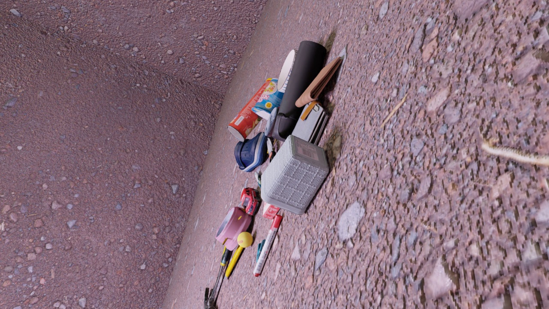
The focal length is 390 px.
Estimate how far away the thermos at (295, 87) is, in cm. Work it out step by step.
Edges: (314, 42), (283, 140)
Physical size across the line of sight: about 24.8 cm
Size in pixels = sqrt((314 - 283)^2 + (140 - 42)^2) = 103 px
Depth = focal length * physical size / size in pixels = 390 * 24.8 / 103 = 93.9 cm
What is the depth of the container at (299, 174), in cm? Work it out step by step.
Edges: (313, 144), (275, 206)
Physical size across the line of sight: about 13.5 cm
Size in pixels = sqrt((313 - 275)^2 + (206 - 144)^2) = 73 px
Depth = focal length * physical size / size in pixels = 390 * 13.5 / 73 = 72.1 cm
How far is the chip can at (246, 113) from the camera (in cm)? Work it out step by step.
Edges: (271, 78), (228, 130)
Physical size across the line of sight: about 21.1 cm
Size in pixels = sqrt((271 - 228)^2 + (130 - 78)^2) = 67 px
Depth = focal length * physical size / size in pixels = 390 * 21.1 / 67 = 122.8 cm
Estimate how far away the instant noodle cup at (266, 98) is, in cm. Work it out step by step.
Edges: (278, 79), (255, 113)
Physical size across the line of sight: about 12.1 cm
Size in pixels = sqrt((278 - 255)^2 + (113 - 79)^2) = 41 px
Depth = focal length * physical size / size in pixels = 390 * 12.1 / 41 = 115.1 cm
